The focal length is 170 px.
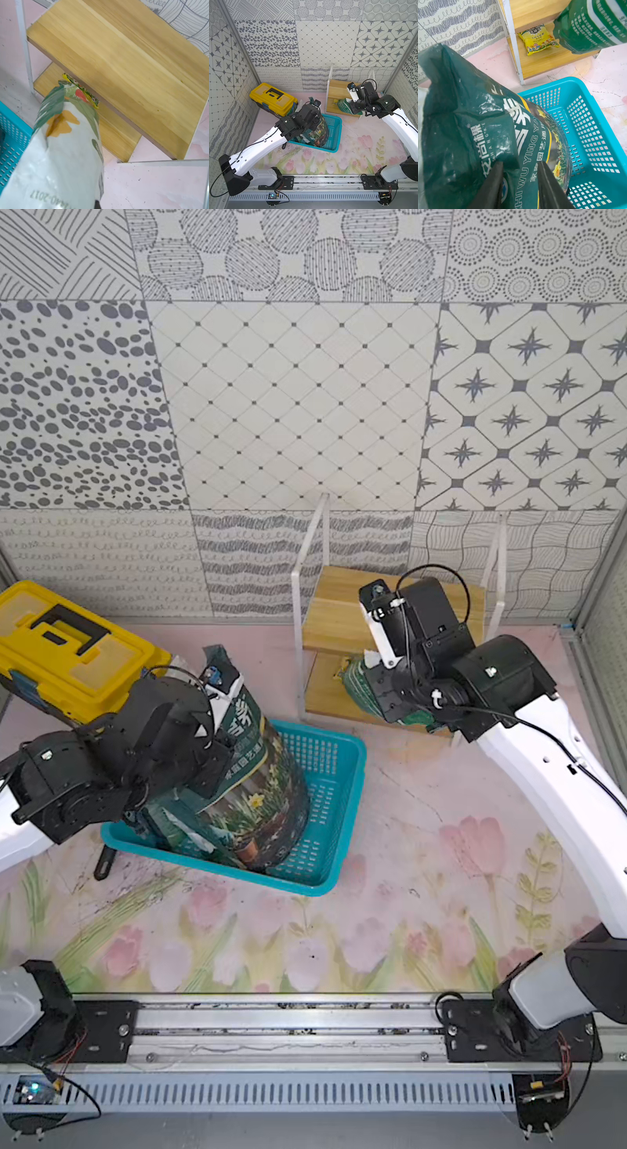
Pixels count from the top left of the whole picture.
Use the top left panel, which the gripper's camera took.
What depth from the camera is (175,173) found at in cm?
48.8

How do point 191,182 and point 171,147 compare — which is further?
point 191,182

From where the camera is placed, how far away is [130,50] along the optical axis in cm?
29.6

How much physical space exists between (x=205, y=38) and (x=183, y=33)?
0.058 metres

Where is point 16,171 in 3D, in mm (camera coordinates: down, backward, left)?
(27, -68, 39)

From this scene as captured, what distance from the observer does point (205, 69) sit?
0.340m

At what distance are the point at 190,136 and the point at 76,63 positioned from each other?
205 mm

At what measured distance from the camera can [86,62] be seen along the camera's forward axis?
26.1cm

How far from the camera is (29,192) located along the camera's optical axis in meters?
0.064

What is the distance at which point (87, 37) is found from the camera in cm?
27.5

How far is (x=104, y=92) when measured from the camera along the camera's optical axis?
10.00 inches

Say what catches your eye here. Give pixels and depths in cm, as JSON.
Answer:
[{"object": "light wooden two-tier shelf", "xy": [127, 52], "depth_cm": 29.2}, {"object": "green-and-white plastic fertilizer bag", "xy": [53, 175], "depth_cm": 6.9}]

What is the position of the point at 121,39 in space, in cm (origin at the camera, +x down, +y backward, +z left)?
(-10.1, -29.6, -2.6)

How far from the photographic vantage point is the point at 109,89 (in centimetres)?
26.0

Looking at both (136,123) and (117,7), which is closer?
(136,123)

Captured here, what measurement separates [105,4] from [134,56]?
102 millimetres

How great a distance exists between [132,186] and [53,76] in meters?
0.330

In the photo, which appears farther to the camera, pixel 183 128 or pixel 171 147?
pixel 183 128
